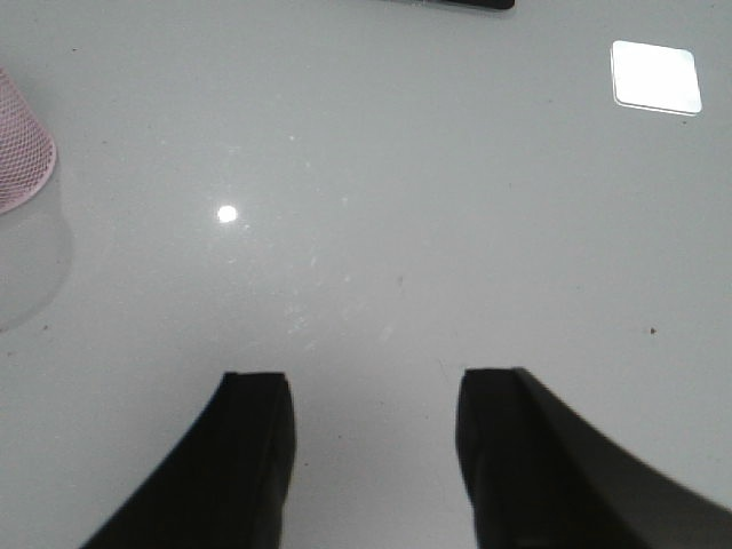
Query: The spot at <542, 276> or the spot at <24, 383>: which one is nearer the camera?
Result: The spot at <24, 383>
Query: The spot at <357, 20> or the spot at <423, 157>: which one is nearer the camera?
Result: The spot at <423, 157>
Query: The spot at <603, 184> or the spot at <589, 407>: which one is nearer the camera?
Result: The spot at <589, 407>
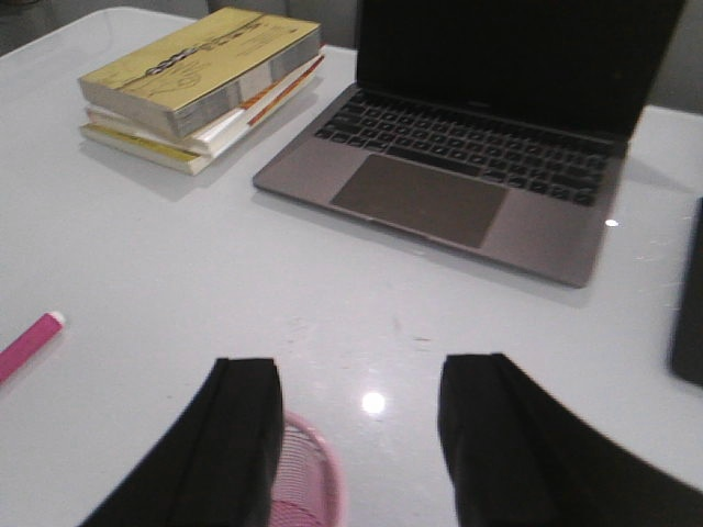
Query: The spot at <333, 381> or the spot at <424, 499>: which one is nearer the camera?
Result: The spot at <424, 499>
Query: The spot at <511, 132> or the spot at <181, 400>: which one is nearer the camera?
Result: The spot at <181, 400>
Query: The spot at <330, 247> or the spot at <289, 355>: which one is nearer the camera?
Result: The spot at <289, 355>
